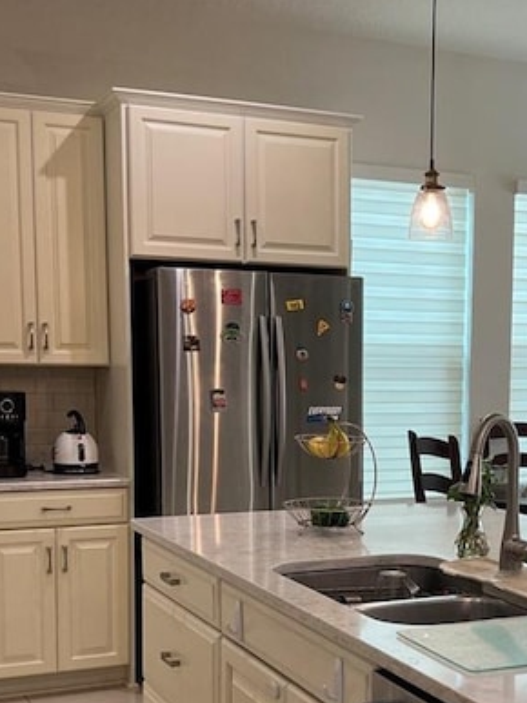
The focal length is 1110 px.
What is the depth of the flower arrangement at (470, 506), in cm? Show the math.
Edge pixels: (468, 467), (476, 560)
True size ≈ 23.2 cm
Size in pixels = √((476 − 468)² + (560 − 467)²) = 93 px
Distance from the camera = focal length × true size ÷ size in pixels = 1110 × 23.2 ÷ 93 = 276.9 cm
